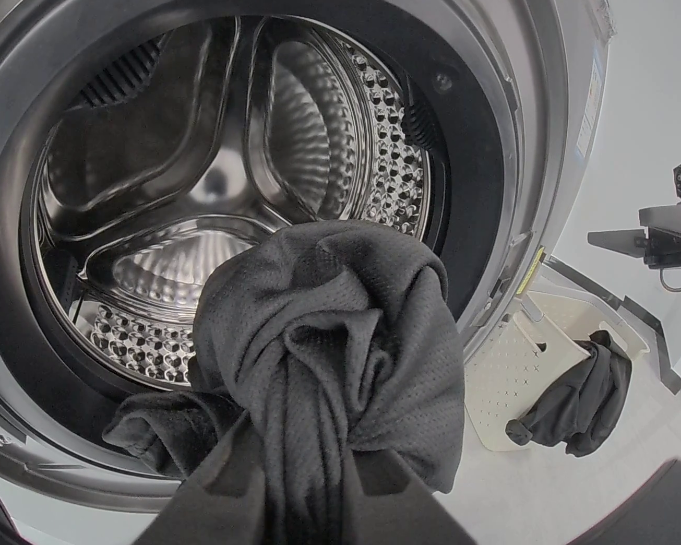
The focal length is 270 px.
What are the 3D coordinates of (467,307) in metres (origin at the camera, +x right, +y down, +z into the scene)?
(0.106, 0.030, 0.218)

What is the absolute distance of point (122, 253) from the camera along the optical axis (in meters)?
0.312

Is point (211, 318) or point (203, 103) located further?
point (203, 103)

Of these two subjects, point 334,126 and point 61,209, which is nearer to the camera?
point 61,209

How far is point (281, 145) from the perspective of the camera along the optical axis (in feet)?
1.151

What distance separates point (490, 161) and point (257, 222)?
0.320 metres

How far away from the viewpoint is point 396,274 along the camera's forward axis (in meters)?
0.064

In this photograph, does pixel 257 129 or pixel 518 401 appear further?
pixel 518 401

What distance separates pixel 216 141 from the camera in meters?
0.289

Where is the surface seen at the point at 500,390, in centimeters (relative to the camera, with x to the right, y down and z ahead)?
(37.3, 27.2, 56.6)

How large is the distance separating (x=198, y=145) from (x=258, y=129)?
0.082 meters

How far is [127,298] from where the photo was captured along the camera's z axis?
0.340m

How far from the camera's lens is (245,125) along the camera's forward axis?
0.300 m

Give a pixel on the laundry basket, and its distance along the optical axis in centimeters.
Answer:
[517,364], 52.9 centimeters

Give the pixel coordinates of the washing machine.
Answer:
(542, 92)

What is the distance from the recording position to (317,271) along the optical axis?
0.213 feet

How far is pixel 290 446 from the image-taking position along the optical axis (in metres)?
0.047

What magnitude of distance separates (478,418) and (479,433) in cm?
3.7

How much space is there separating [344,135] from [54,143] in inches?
16.65

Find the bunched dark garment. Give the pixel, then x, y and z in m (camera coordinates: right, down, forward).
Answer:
(329,333), at (-0.002, 0.013, 0.058)
